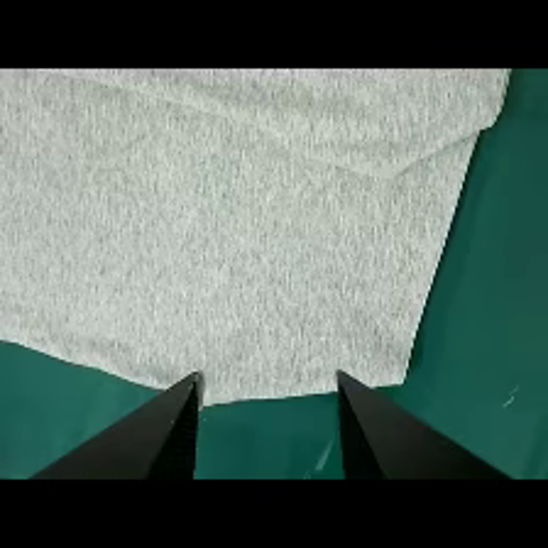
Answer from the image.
<question>Please tell me the depth of the surface at x=375, y=436 as seen from the camera. Measure in centimetres. Round it.</question>
<answer>12 centimeters</answer>
<question>Range to the surface at x=177, y=214? Measure in centimetres. Round it.</question>
<answer>32 centimeters</answer>
<question>Is it the surface at x=128, y=253 or the surface at x=390, y=414 that's closer to the camera?</question>
<answer>The surface at x=390, y=414</answer>
<question>Guess how far the surface at x=135, y=402 is from the lens. Measure in centimetres. Round it.</question>
<answer>37 centimeters</answer>
<question>Distance of the surface at x=172, y=404 from the lens? Measure in centimetres. Round it.</question>
<answer>14 centimeters</answer>
